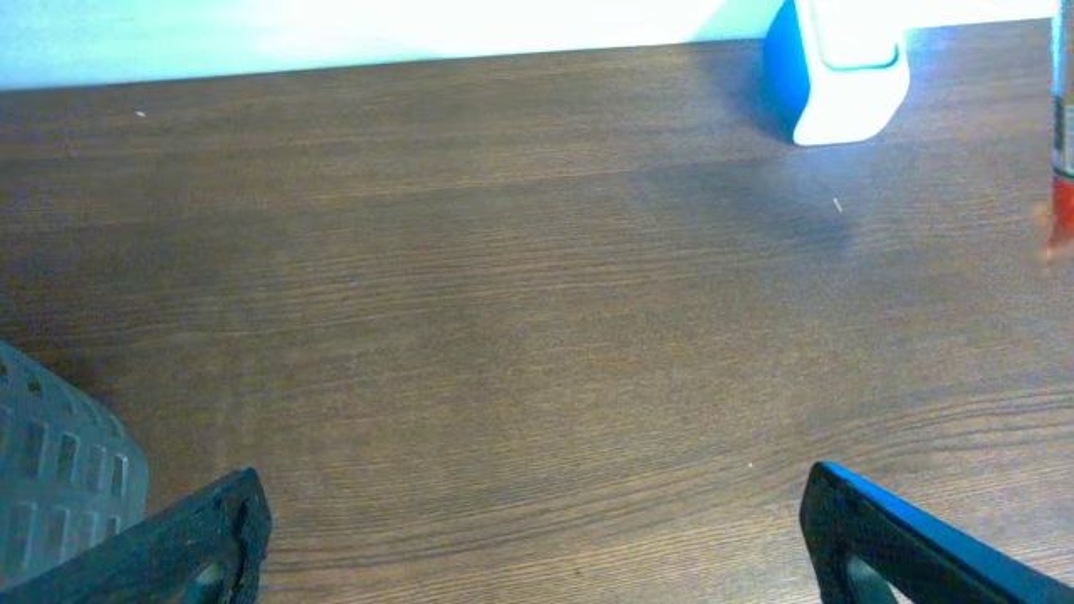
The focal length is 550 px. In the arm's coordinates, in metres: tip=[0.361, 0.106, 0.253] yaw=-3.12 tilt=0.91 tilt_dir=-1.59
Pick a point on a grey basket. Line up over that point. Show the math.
Grey basket: at (72, 462)
Spot straight below the gripper: (515, 549)
Offset right in the image ≈ -0.213 m
Offset up in the image ≈ 0.033 m
Image right, in the arm's axes = (cos(yaw), sin(yaw)) = (cos(-3.12), sin(-3.12)) = (-1.000, -0.022)
Image up, in the arm's axes = (-sin(yaw), cos(yaw)) = (0.022, -1.000)
Move = offset right × image right + offset up × image up = -0.213 × (-1.000, -0.022) + 0.033 × (0.022, -1.000) = (0.214, -0.028) m
Goal = tip + move = (0.361, 0.106) + (0.214, -0.028) = (0.575, 0.078) m
Length of the move = √(0.214² + (-0.028)²) = 0.216 m
Lined up before the move (within 0.02 m)? 0.216 ≥ 0.02, so no
